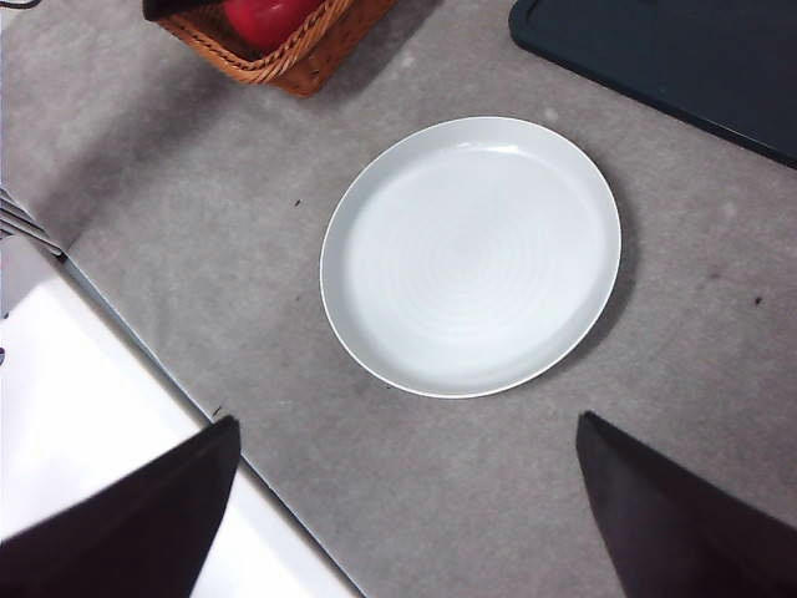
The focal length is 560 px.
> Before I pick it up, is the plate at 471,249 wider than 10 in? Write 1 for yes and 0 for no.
0
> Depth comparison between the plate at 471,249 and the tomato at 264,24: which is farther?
tomato
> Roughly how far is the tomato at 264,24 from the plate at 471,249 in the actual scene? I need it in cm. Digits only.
24.2
